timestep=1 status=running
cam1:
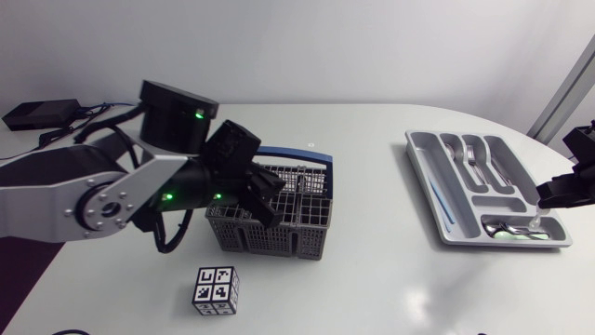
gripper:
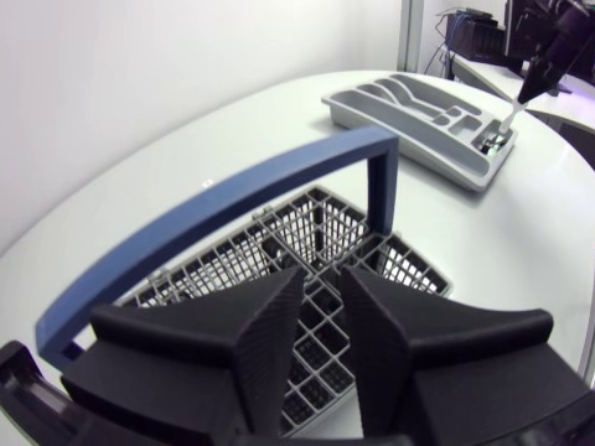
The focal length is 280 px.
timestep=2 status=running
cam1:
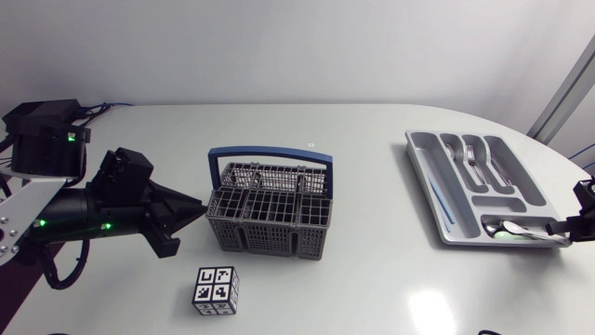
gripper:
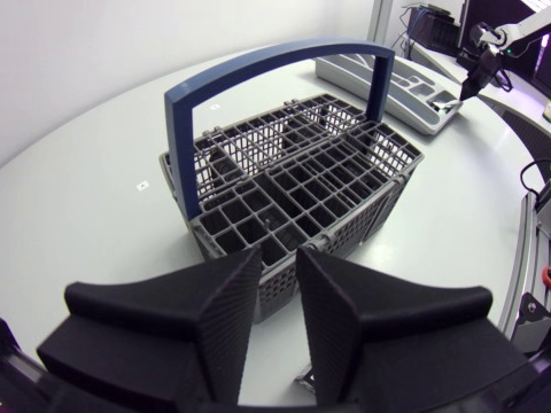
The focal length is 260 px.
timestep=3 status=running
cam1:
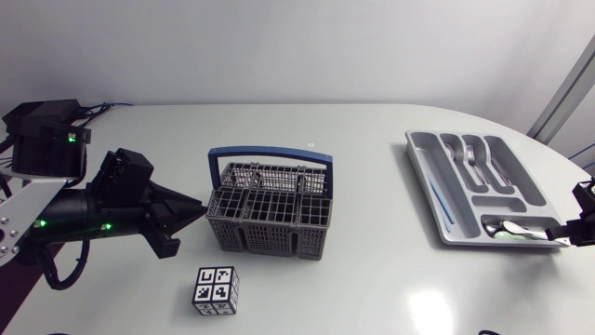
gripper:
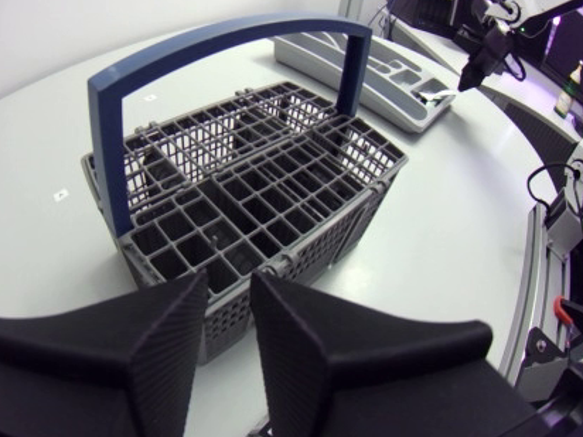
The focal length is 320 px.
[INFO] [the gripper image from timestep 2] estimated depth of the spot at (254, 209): 19 cm
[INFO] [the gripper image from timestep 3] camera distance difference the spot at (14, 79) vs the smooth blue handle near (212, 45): 29 cm
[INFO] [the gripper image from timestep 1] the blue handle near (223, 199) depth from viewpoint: 10 cm
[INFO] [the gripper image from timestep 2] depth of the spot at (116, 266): 27 cm
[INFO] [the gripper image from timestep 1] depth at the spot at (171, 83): 56 cm
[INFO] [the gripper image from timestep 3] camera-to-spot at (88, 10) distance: 46 cm
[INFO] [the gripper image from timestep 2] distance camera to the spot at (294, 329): 24 cm
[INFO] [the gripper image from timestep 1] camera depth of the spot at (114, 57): 42 cm
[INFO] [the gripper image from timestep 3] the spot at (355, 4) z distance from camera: 87 cm
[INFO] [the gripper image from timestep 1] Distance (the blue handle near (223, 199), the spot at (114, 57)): 59 cm
